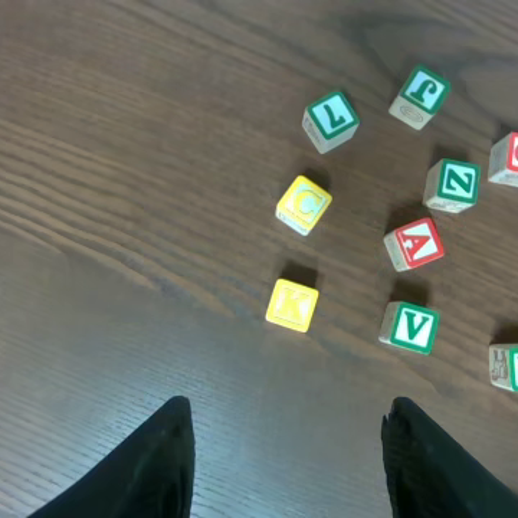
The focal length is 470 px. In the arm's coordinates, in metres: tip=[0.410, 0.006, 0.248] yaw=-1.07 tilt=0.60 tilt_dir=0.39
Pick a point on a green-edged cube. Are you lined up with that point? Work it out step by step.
Green-edged cube: pixel (412, 321)
Spot straight below the gripper: (256, 351)
Gap right in the picture ≈ 0.107 m
Gap up in the picture ≈ 0.023 m
Picture right, in the arm's axes = (cos(yaw), sin(yaw)) = (cos(-1.07), sin(-1.07)) = (0.480, -0.877)
Picture up, in the arm's axes = (-sin(yaw), cos(yaw)) = (0.877, 0.480)
Move = gap right * picture right + gap up * picture up = 0.107 * (0.480, -0.877) + 0.023 * (0.877, 0.480) = (0.072, -0.083) m
Goal = tip + move = (0.410, 0.006) + (0.072, -0.083) = (0.482, -0.077) m
Distance to move = sqrt(0.072^2 + (-0.083)^2) = 0.110 m
Lined up (within 0.02 m)? 0.110 >= 0.02, so no
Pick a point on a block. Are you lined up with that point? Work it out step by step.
Block: pixel (415, 107)
Spot straight below the gripper: (256, 351)
Gap right in the picture ≈ 0.113 m
Gap up in the picture ≈ 0.182 m
Picture right, in the arm's axes = (cos(yaw), sin(yaw)) = (cos(-1.07), sin(-1.07)) = (0.480, -0.877)
Picture up, in the arm's axes = (-sin(yaw), cos(yaw)) = (0.877, 0.480)
Move = gap right * picture right + gap up * picture up = 0.113 * (0.480, -0.877) + 0.182 * (0.877, 0.480) = (0.214, -0.012) m
Goal = tip + move = (0.410, 0.006) + (0.214, -0.012) = (0.624, -0.006) m
Distance to move = sqrt(0.214^2 + (-0.012)^2) = 0.214 m
Lined up (within 0.02 m)? 0.214 >= 0.02, so no
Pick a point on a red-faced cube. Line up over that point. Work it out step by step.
Red-faced cube: pixel (412, 243)
Spot straight below the gripper: (256, 351)
Gap right in the picture ≈ 0.108 m
Gap up in the picture ≈ 0.078 m
Picture right, in the arm's axes = (cos(yaw), sin(yaw)) = (cos(-1.07), sin(-1.07)) = (0.480, -0.877)
Picture up, in the arm's axes = (-sin(yaw), cos(yaw)) = (0.877, 0.480)
Move = gap right * picture right + gap up * picture up = 0.108 * (0.480, -0.877) + 0.078 * (0.877, 0.480) = (0.120, -0.057) m
Goal = tip + move = (0.410, 0.006) + (0.120, -0.057) = (0.530, -0.051) m
Distance to move = sqrt(0.120^2 + (-0.057)^2) = 0.133 m
Lined up already (within 0.02 m)? 0.133 >= 0.02, so no
